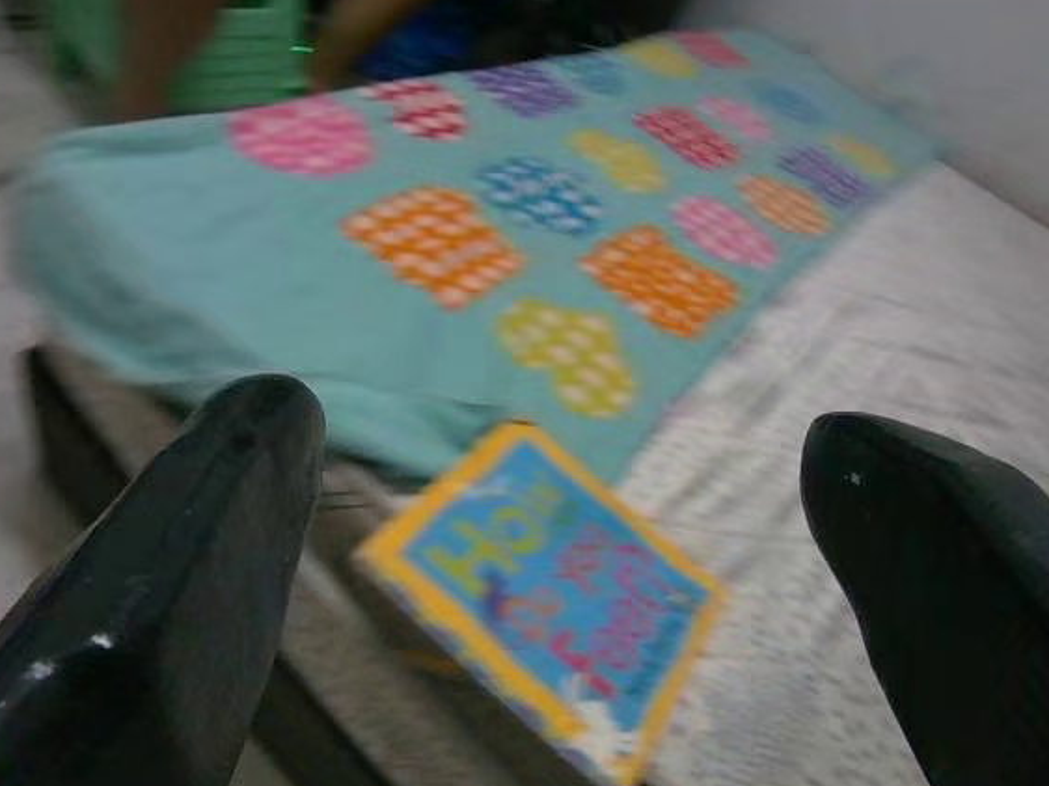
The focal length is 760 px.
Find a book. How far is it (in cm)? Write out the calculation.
Location: (550, 587)
Edges: (435, 481), (675, 702)
Span in the image = sqrt((675 - 435)^2 + (702 - 481)^2) = 326 px
True span: about 18.5 cm
Depth = focal length * true span / span in the image = 760 * 18.5 / 326 = 43.1 cm
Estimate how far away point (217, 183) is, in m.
0.595
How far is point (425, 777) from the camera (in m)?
0.479
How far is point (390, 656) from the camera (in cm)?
45.1
